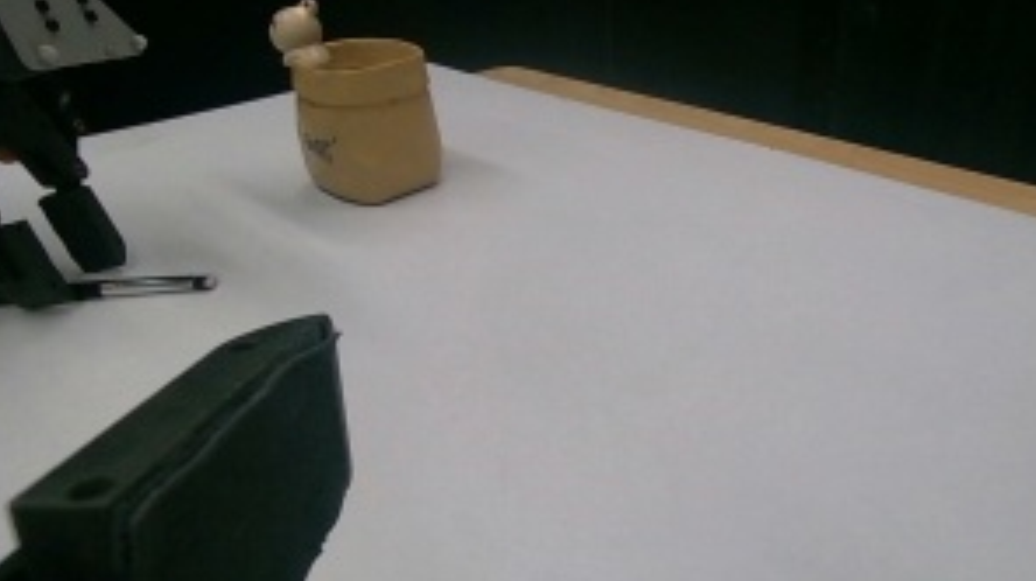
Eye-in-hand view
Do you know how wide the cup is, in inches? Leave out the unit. 2.9
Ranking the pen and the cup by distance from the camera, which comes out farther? cup
